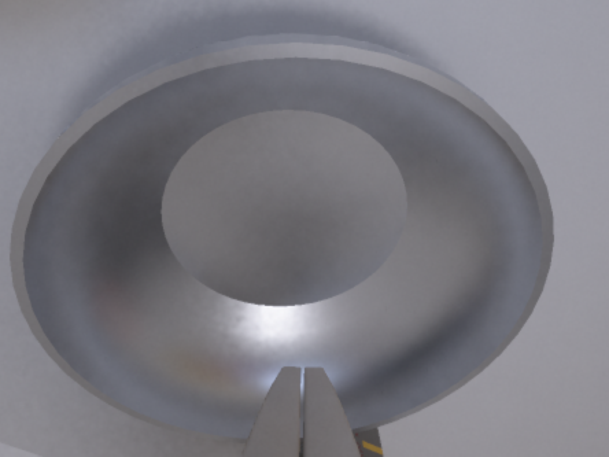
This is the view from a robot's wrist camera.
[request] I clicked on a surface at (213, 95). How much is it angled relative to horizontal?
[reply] 35 degrees
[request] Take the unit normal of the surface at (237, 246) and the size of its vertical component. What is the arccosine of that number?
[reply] 0 degrees
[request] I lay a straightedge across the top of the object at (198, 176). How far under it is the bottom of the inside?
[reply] 0.042 m
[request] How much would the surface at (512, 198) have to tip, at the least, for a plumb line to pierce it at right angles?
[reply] 67 degrees
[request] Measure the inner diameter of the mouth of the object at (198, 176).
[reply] 0.162 m
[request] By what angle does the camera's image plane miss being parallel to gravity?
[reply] 51 degrees
